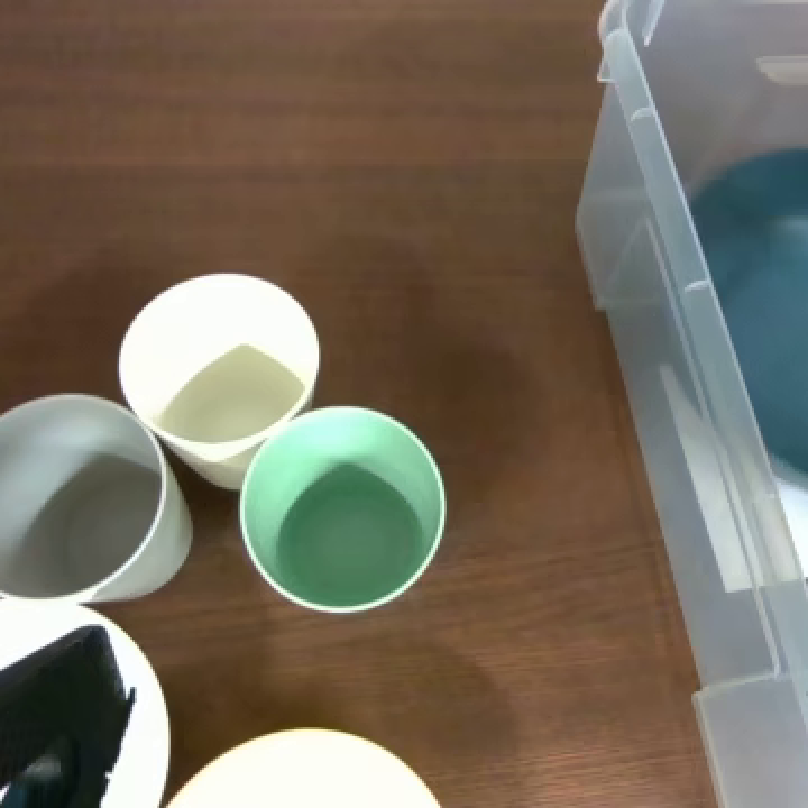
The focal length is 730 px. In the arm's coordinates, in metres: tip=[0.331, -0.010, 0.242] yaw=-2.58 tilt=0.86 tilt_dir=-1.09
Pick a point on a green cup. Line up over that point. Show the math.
Green cup: at (344, 492)
Where the gripper would land: (416, 701)
Gap right in the picture ≈ -0.039 m
Gap up in the picture ≈ 0.093 m
Picture right, in the arm's axes = (cos(yaw), sin(yaw)) = (cos(-2.58), sin(-2.58)) = (-0.846, -0.533)
Picture up, in the arm's axes = (-sin(yaw), cos(yaw)) = (0.533, -0.846)
Move = gap right × picture right + gap up × picture up = -0.039 × (-0.846, -0.533) + 0.093 × (0.533, -0.846) = (0.083, -0.058) m
Target = tip + move = (0.331, -0.010) + (0.083, -0.058) = (0.414, -0.068) m
Distance to move = √(0.083² + (-0.058)²) = 0.101 m
Lined up already (within 0.02 m)? 0.101 ≥ 0.02, so no
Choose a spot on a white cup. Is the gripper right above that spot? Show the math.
White cup: at (218, 362)
Where the gripper would land: (416, 701)
Gap right in the picture ≈ -0.101 m
Gap up in the picture ≈ 0.147 m
Picture right, in the arm's axes = (cos(yaw), sin(yaw)) = (cos(-2.58), sin(-2.58)) = (-0.846, -0.533)
Picture up, in the arm's axes = (-sin(yaw), cos(yaw)) = (0.533, -0.846)
Move = gap right × picture right + gap up × picture up = -0.101 × (-0.846, -0.533) + 0.147 × (0.533, -0.846) = (0.164, -0.071) m
Target = tip + move = (0.331, -0.010) + (0.164, -0.071) = (0.495, -0.081) m
Distance to move = √(0.164² + (-0.071)²) = 0.179 m
Lined up (within 0.02 m)? 0.179 ≥ 0.02, so no
